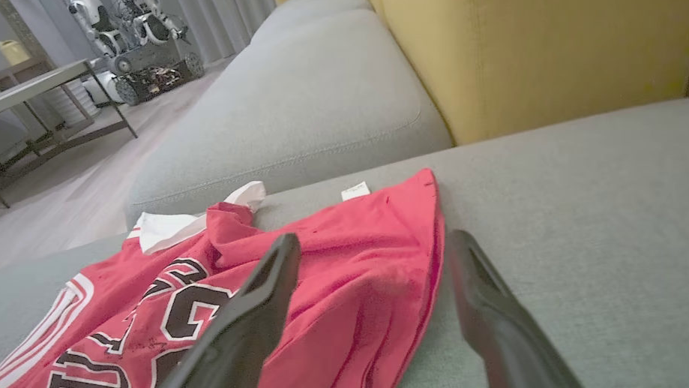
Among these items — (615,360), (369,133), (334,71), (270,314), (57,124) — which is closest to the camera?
(270,314)

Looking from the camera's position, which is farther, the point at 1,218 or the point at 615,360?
the point at 1,218

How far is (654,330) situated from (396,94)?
51.1 centimetres

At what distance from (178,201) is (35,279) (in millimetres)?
211

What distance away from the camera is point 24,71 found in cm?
256.0

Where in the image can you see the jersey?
(352, 274)

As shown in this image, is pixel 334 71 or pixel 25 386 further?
pixel 334 71

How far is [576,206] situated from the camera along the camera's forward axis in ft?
0.818

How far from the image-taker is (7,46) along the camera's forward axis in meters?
2.543

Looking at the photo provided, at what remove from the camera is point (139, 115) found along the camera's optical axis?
2679 mm

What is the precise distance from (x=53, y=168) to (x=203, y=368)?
2744 millimetres

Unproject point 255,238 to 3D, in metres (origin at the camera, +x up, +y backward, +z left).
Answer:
(-0.034, -0.284, 0.067)

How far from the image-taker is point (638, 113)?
35.3 centimetres

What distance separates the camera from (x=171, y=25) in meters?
3.066

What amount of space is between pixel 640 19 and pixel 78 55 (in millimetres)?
4212

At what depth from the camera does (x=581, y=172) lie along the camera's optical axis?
11.08 inches

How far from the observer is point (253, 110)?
0.695m

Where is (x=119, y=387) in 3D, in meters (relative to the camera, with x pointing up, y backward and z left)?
(-0.121, -0.229, 0.140)
